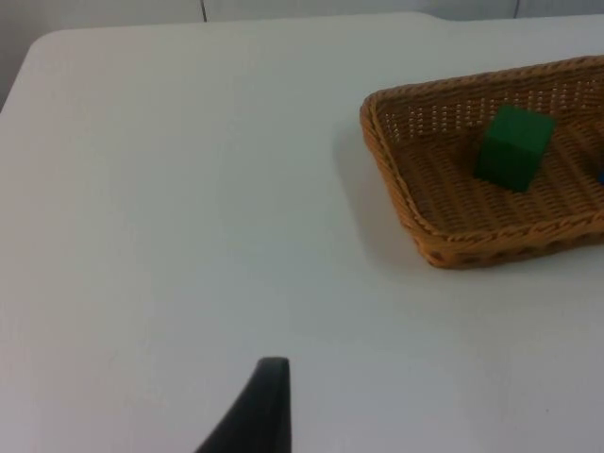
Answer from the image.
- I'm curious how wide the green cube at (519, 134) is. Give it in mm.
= 49
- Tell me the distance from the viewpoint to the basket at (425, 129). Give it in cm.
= 55.5
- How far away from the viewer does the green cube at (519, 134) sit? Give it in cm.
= 49.4
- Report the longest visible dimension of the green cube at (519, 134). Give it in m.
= 0.069
